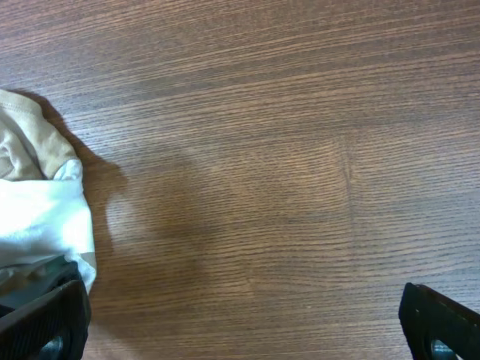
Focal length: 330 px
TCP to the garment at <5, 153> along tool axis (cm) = 15
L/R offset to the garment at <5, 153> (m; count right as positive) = -0.18
